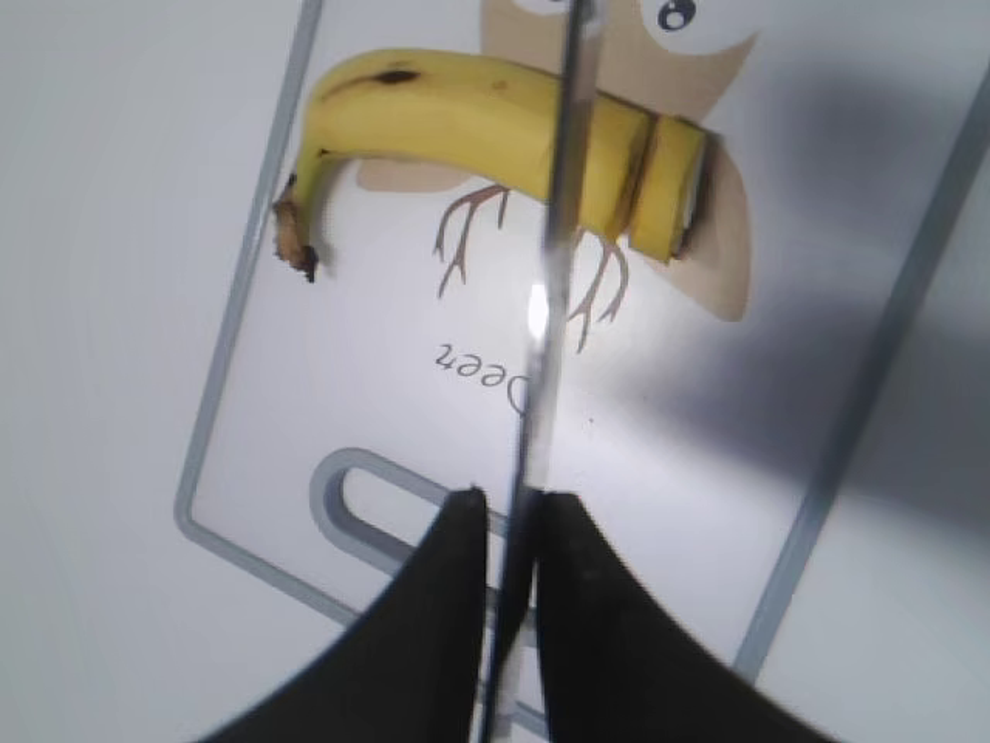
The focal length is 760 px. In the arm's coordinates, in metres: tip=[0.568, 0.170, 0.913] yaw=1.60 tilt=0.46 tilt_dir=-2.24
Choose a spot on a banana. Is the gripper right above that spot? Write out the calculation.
Banana: at (469, 112)
Going straight down, the gripper lands at: (658, 420)
Gap right in the image ≈ -0.053 m
Gap up in the image ≈ 0.096 m
Image right, in the arm's axes = (cos(yaw), sin(yaw)) = (cos(1.60), sin(1.60)) = (-0.029, 1.000)
Image up, in the arm's axes = (-sin(yaw), cos(yaw)) = (-1.000, -0.029)
Move = gap right × image right + gap up × image up = -0.053 × (-0.029, 1.000) + 0.096 × (-1.000, -0.029) = (-0.094, -0.056) m
Target = tip + move = (0.568, 0.170) + (-0.094, -0.056) = (0.474, 0.114) m
Distance to move = √((-0.094)² + (-0.056)²) = 0.109 m
Lined up (within 0.02 m)? 0.109 ≥ 0.02, so no
